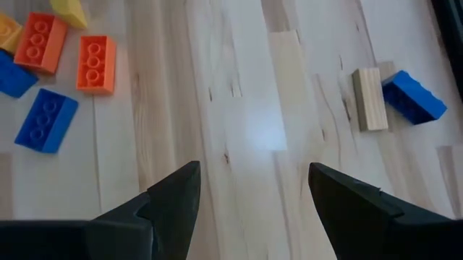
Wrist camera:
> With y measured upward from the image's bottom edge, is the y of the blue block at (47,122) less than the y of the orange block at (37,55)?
yes
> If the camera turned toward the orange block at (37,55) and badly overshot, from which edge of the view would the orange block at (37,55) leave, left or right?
right
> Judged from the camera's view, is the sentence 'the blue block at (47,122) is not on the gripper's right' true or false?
true
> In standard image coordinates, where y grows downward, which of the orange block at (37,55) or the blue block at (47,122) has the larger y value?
the blue block
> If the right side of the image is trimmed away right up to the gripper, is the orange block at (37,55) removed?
no
